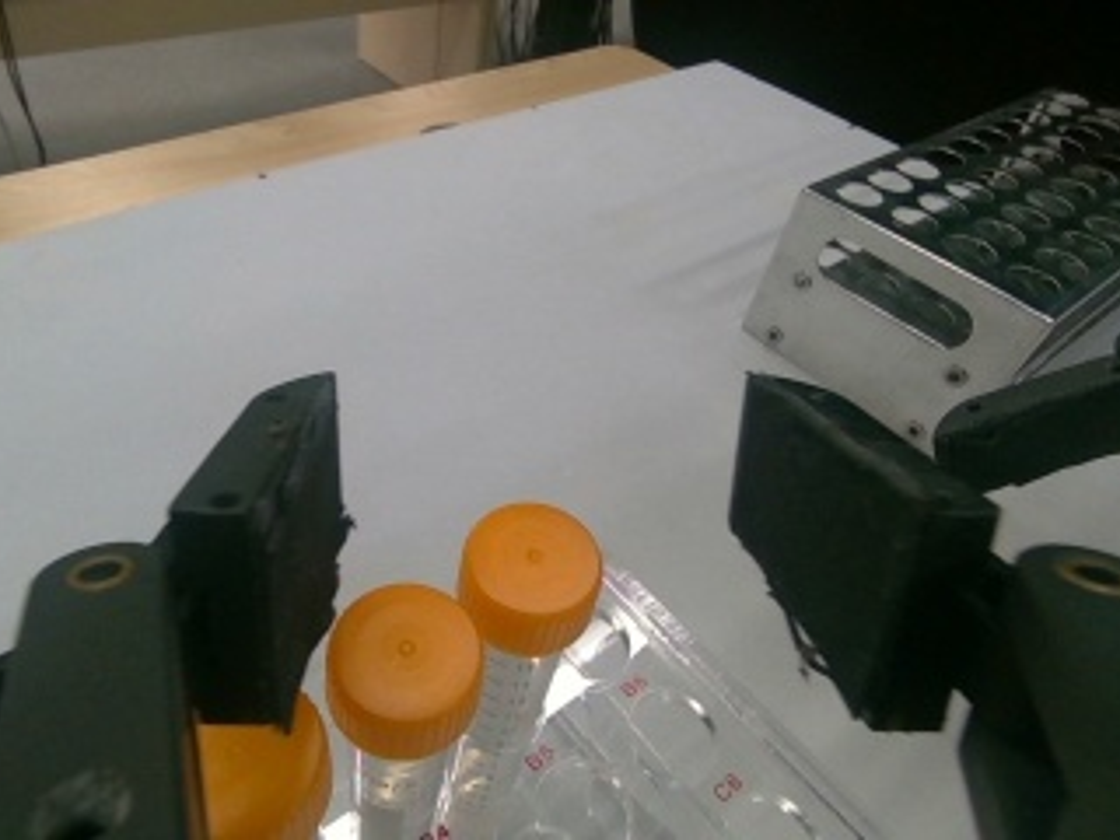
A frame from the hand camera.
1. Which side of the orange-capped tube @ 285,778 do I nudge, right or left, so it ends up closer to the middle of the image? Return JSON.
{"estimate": "left"}
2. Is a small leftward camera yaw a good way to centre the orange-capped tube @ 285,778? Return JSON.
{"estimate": "yes"}
